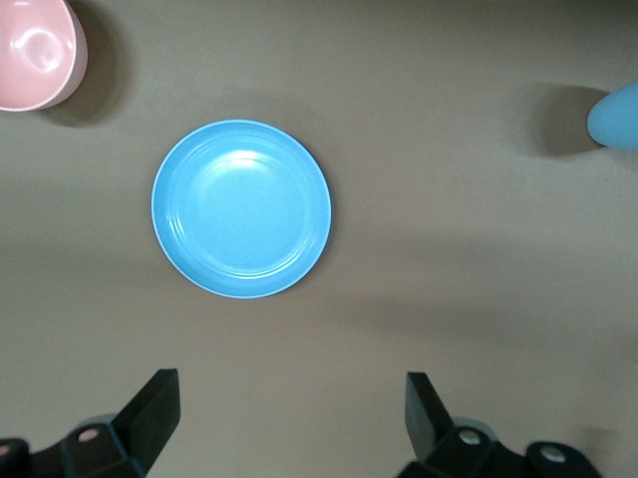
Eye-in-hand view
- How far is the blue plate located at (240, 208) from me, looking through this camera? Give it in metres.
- about 0.445 metres
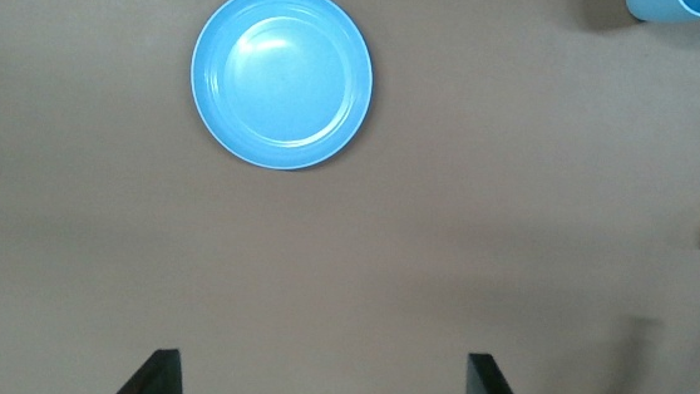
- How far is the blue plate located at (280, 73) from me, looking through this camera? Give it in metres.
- about 0.549 metres
